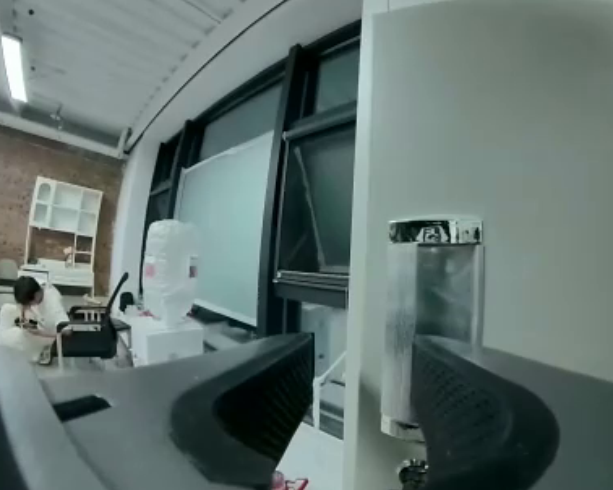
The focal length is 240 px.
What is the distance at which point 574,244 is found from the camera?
7.9 cm

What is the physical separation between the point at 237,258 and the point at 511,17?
1738 millimetres

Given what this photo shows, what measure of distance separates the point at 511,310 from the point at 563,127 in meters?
0.109

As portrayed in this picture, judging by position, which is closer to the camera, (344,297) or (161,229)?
(344,297)

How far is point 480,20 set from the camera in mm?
105

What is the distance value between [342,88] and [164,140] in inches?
113.64

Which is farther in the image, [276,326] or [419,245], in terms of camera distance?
[276,326]

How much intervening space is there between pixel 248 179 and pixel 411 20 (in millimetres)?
1649

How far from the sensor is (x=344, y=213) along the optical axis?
1.230 meters

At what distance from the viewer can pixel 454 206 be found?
0.123 metres

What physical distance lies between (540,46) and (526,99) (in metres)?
0.047

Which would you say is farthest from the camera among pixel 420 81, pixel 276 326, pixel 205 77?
pixel 205 77

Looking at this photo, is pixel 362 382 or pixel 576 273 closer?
pixel 576 273

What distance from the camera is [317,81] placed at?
1.486 m

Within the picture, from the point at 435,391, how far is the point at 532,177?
121mm

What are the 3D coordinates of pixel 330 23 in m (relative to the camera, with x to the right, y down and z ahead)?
(0.078, -1.376, 1.185)

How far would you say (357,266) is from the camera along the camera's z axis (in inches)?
6.59

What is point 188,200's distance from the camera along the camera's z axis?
2.425 metres

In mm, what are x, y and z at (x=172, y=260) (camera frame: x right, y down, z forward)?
(-640, 81, 1154)

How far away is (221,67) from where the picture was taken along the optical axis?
1.739 metres

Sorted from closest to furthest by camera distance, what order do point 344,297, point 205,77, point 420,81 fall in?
point 420,81 → point 344,297 → point 205,77

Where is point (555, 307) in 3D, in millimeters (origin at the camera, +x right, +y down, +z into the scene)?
(123, 37, 84)

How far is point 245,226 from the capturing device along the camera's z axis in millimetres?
1659
